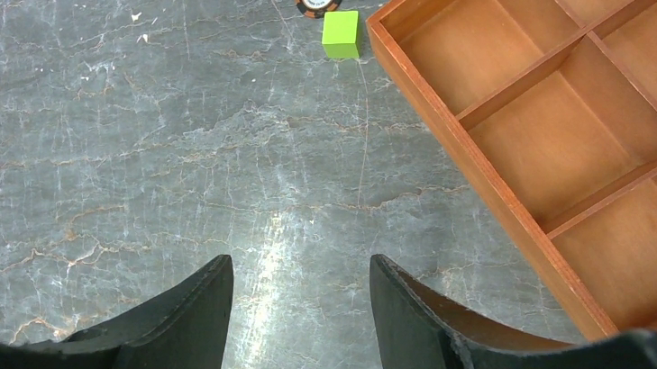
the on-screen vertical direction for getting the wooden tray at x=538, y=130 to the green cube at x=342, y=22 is up
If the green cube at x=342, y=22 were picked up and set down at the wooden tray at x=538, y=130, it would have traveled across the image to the right.
